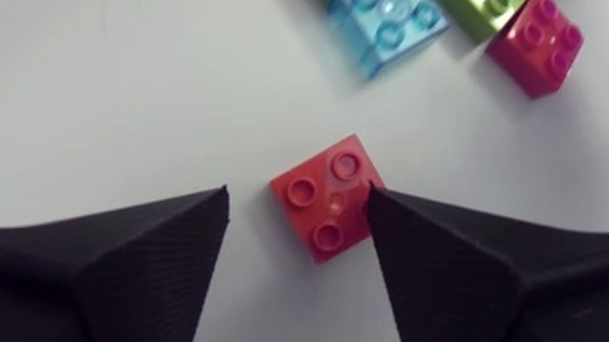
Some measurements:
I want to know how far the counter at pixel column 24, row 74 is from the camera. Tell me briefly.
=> Roughly 13.6 cm.
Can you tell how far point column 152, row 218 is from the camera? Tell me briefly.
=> Close to 6.9 cm.
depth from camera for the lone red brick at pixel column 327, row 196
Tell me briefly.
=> Estimated at 12.1 cm.
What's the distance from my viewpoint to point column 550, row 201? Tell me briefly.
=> Roughly 14.4 cm.
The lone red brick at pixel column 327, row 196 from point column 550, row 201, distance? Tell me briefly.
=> Somewhere around 10.2 cm.
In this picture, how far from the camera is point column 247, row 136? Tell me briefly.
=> Around 14.0 cm.
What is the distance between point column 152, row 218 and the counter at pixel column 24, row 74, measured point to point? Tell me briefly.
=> That's roughly 12.7 cm.
